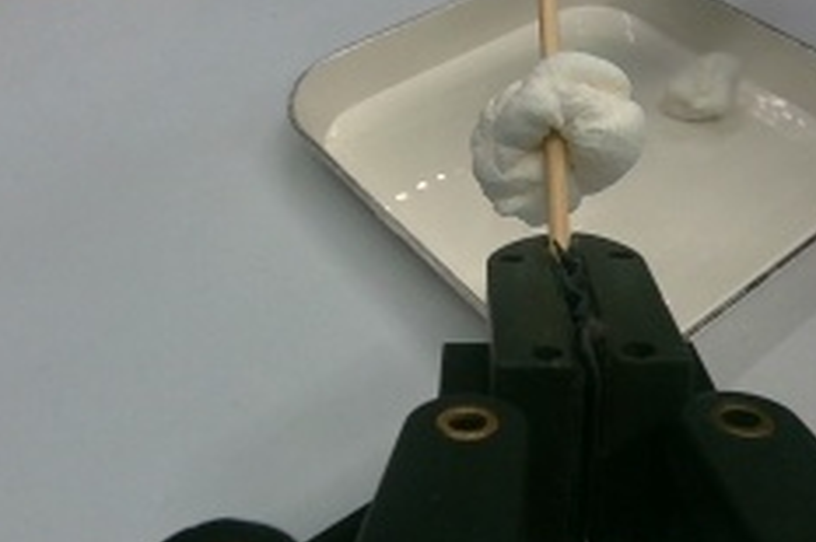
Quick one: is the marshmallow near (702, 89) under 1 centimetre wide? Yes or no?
No.

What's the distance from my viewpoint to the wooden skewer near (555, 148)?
14.3 centimetres.

